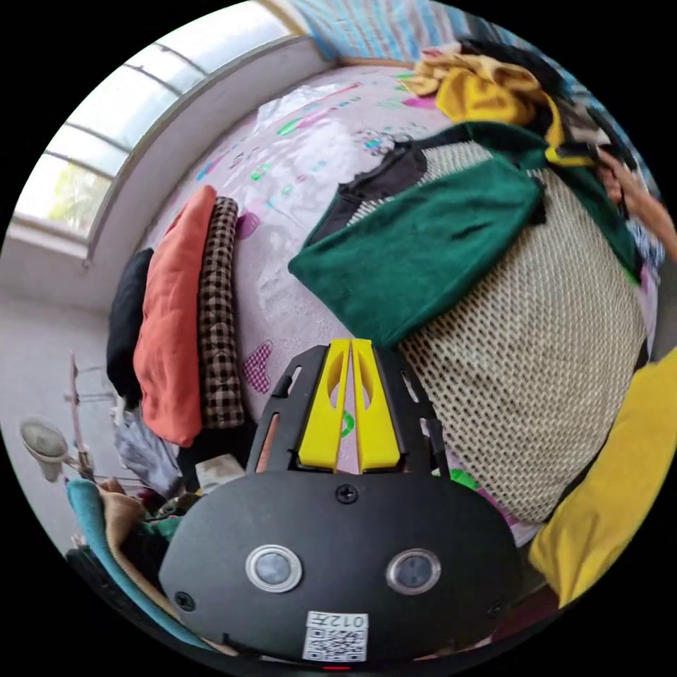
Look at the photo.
(1) how far away is the point at x=477, y=255 from the camera in this shot
In centimetres, please. Format: JSON
Solution: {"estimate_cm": 23.5}
(2) Next, the distance between the point at x=189, y=297 and the point at x=309, y=262. In centimetres, please. Format: JSON
Solution: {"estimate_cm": 23.8}
(3) the depth at the point at x=189, y=297? In centimetres, please. Format: JSON
Solution: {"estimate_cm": 30.5}
(4) Is the point at x=202, y=245 set back farther from the camera than the point at x=245, y=247? Format: JSON
Solution: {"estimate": false}
(5) What's the z-distance of the point at x=309, y=262 from the camera? In centimetres, please. Format: JSON
Solution: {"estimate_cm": 31.6}
(6) So how far away from us is the point at x=453, y=449 in this picture? In centimetres, please. Format: JSON
Solution: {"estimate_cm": 22.4}
